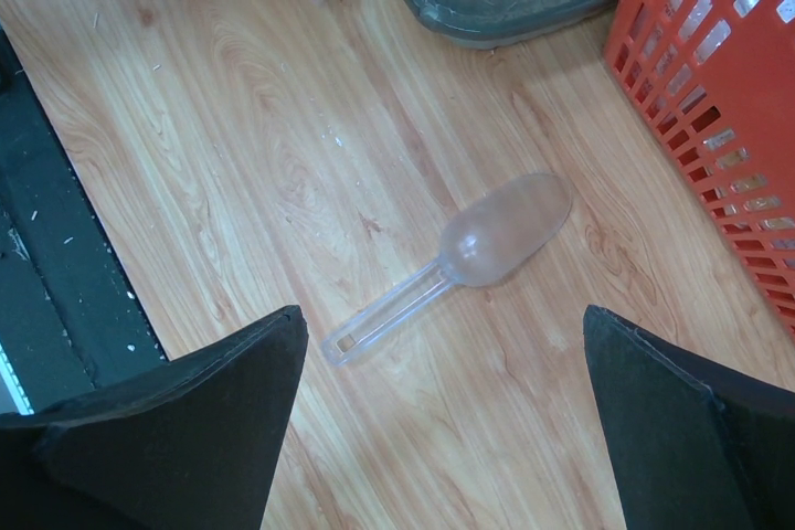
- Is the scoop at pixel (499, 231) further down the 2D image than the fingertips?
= no
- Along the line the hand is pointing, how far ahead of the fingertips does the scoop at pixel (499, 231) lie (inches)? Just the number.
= 6.8
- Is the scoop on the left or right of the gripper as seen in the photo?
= right
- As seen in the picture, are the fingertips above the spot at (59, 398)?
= yes
